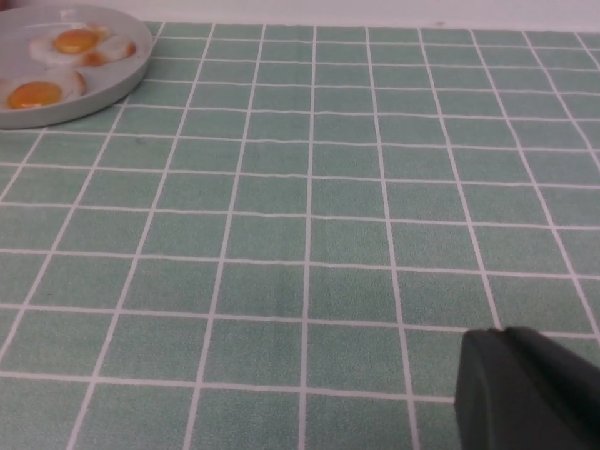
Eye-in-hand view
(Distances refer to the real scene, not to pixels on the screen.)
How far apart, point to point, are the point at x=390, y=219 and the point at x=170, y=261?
Roughly 13.4 cm.
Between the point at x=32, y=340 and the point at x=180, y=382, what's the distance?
Roughly 7.9 cm.
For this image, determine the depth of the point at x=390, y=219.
Roughly 34.8 cm.
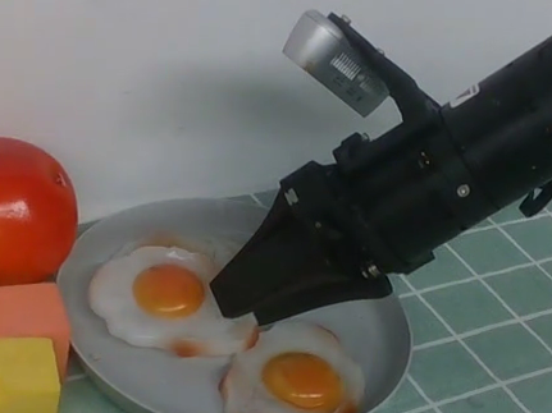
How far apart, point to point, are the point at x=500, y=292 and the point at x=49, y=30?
Roughly 34.1 cm.
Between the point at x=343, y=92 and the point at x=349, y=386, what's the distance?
Roughly 15.9 cm.
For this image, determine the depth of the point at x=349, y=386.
Roughly 61.1 cm.
